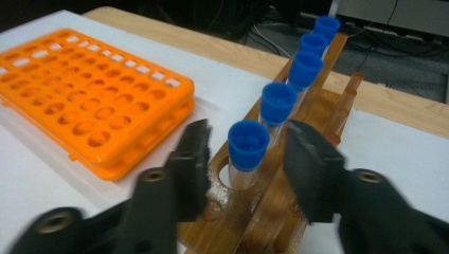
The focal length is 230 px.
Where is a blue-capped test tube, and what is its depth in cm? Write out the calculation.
Location: (307, 64)
Edge pixels: (288, 76), (309, 87)
Span in pixels = sqrt((309 - 288)^2 + (87 - 76)^2) = 24 px
Actual span: about 1.3 cm
Depth = focal length * actual span / span in pixels = 230 * 1.3 / 24 = 12.5 cm
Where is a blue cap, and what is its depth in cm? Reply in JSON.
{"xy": [248, 135], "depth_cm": 8.3}
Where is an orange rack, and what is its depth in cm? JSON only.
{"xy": [105, 101], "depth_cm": 22.1}
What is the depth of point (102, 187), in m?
0.21
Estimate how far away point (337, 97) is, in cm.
27.1
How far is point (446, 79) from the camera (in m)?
1.35
